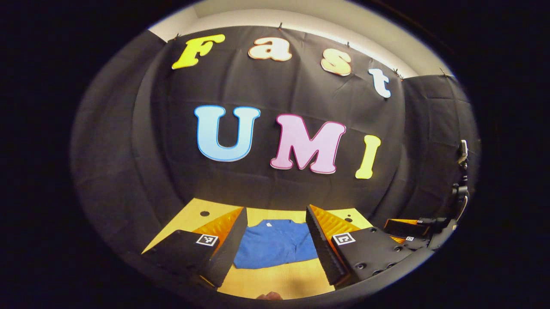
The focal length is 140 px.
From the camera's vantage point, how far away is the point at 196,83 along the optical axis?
0.555m

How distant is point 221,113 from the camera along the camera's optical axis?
23.97 inches

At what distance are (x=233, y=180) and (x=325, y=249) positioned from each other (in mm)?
710

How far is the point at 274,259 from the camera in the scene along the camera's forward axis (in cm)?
40.4

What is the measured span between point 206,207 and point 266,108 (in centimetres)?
71.4

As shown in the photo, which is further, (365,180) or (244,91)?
(365,180)

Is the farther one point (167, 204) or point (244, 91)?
point (167, 204)

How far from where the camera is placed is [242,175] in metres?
0.716

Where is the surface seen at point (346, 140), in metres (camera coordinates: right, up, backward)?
(0.390, 0.109, -0.679)

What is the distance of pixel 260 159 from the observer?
693mm

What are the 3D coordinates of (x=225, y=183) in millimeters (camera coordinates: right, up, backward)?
(-280, -157, -728)

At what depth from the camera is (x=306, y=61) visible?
55.6cm

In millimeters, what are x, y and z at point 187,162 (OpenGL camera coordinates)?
(-503, -28, -680)

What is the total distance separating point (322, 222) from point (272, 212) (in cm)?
73.7

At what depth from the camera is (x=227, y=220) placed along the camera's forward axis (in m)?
0.106

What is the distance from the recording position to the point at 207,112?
1.978 ft

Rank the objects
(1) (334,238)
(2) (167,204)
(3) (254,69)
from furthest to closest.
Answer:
(2) (167,204) > (3) (254,69) > (1) (334,238)

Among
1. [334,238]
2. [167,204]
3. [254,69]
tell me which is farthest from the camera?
[167,204]

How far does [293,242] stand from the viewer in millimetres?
508

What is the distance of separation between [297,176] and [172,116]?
82.1 cm

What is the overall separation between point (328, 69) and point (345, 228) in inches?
32.85

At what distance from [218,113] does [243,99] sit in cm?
15.0

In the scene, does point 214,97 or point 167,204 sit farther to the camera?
point 167,204
